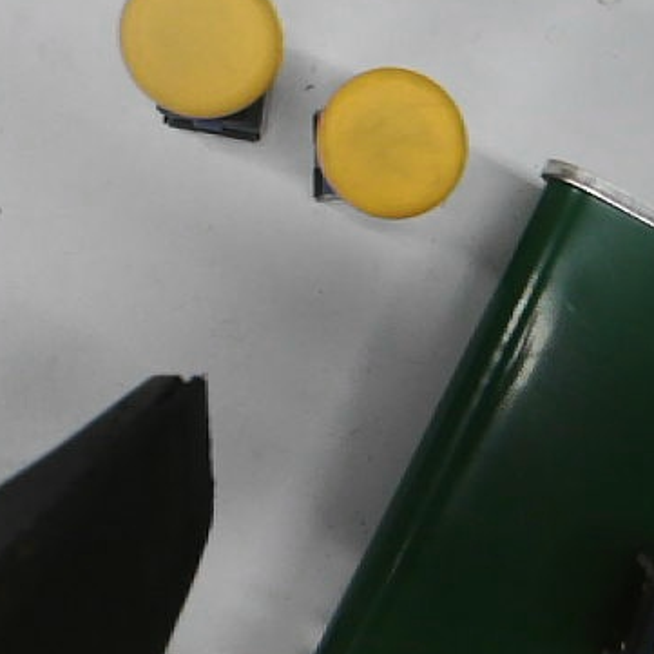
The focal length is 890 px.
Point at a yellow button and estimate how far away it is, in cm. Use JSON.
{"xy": [200, 29], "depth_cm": 21.8}
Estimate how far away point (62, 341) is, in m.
0.28
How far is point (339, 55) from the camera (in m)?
0.29
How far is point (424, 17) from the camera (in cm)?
29.8
